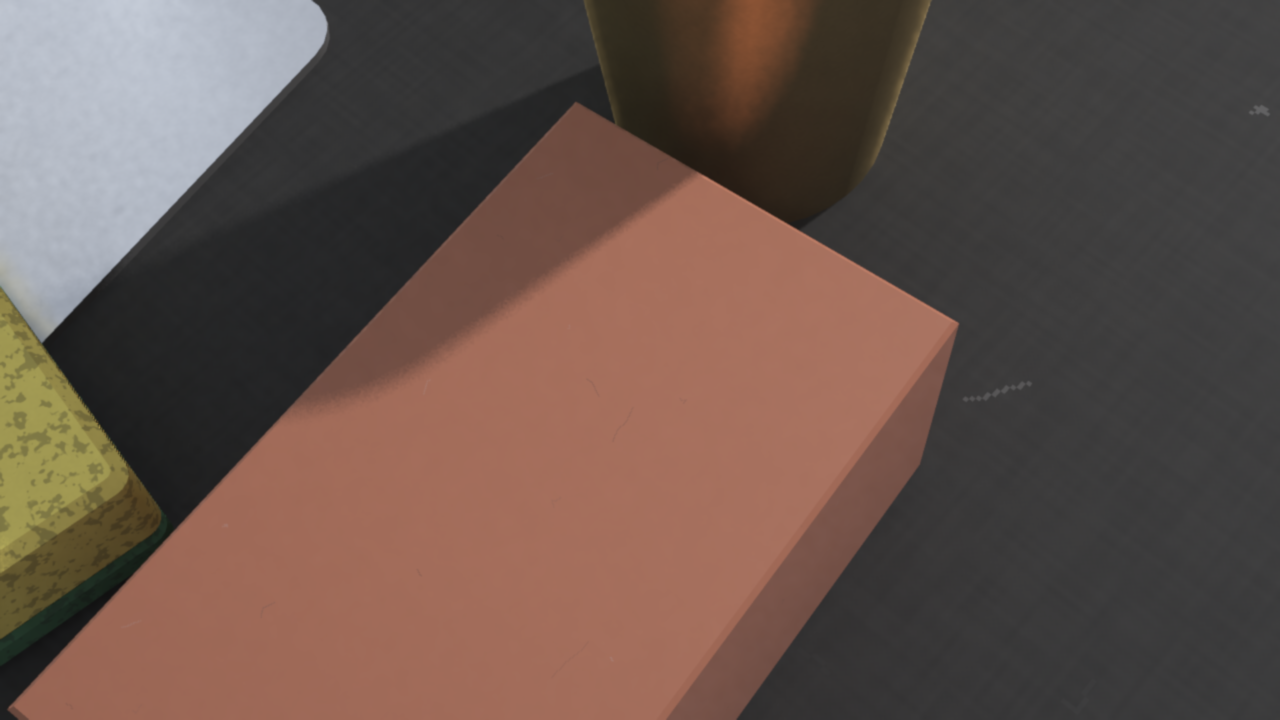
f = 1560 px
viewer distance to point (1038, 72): 29.5 cm
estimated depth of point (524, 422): 21.0 cm
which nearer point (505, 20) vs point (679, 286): Point (679, 286)
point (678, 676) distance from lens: 19.2 cm
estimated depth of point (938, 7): 30.3 cm
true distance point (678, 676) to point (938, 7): 16.4 cm
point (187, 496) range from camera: 25.9 cm
